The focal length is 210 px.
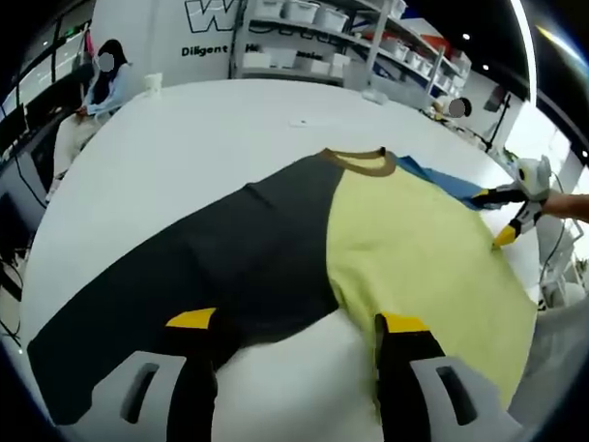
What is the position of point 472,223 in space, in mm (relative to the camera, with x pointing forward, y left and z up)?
(253, -304, -4)

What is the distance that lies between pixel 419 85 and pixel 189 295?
4.41 metres

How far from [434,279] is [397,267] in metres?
0.05

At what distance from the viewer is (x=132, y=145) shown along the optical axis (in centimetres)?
25.2

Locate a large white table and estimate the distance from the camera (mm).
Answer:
(228, 118), 354 mm

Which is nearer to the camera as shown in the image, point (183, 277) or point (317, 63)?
point (183, 277)

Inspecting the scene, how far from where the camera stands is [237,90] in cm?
54.1

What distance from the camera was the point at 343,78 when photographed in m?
1.64

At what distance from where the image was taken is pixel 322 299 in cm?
14.1

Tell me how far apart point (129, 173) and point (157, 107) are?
0.33 m

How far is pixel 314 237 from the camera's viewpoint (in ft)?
0.58

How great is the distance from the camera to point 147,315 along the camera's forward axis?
0.346 ft

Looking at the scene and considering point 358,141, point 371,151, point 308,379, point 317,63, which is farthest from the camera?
point 317,63

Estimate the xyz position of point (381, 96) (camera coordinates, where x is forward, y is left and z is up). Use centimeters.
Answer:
(77.2, -40.3, 58.7)

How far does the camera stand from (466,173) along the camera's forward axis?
447 mm

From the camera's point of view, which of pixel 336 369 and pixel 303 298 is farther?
pixel 303 298

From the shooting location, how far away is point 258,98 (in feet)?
1.61

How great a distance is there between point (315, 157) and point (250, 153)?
90 millimetres
